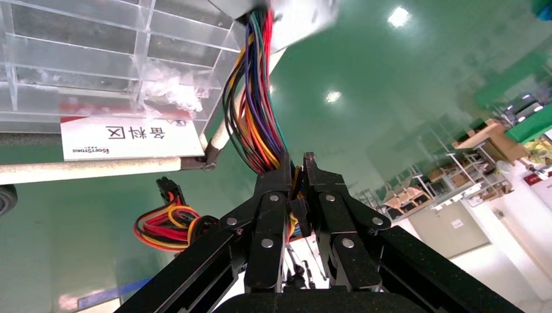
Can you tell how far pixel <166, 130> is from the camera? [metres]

0.471

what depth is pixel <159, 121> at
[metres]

0.472

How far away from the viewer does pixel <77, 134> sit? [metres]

0.389

